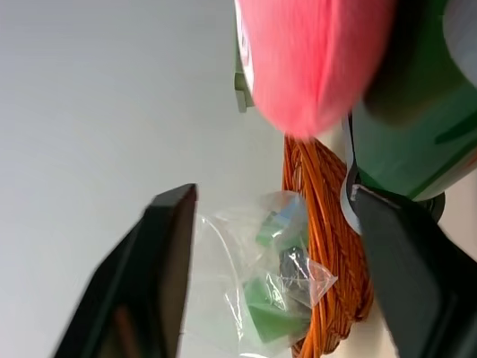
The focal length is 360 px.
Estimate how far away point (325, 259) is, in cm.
28.7
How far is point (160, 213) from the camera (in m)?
0.081
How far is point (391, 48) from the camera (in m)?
0.098
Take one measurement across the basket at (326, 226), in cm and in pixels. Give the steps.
True span ≈ 19.5 cm
Edges: (322, 143), (334, 349)
Span in the image = √((334 − 322)² + (349 − 143)²) = 206 px
